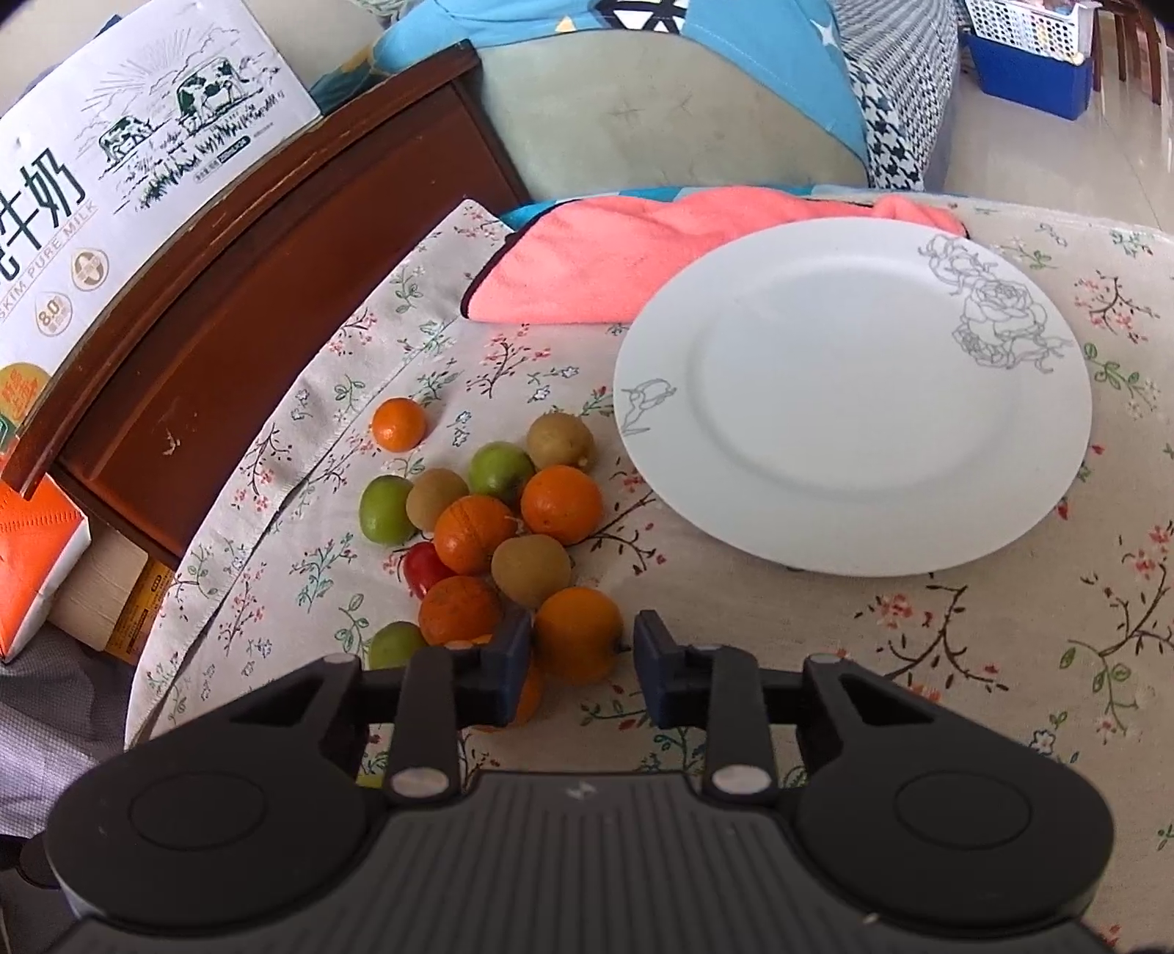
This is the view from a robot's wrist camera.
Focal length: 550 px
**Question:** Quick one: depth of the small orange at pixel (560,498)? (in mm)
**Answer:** around 201 millimeters

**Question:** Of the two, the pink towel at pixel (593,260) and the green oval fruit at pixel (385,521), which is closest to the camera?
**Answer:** the green oval fruit

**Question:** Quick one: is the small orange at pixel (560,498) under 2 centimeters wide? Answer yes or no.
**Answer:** no

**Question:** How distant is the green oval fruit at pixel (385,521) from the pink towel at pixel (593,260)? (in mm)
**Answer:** around 184 millimeters

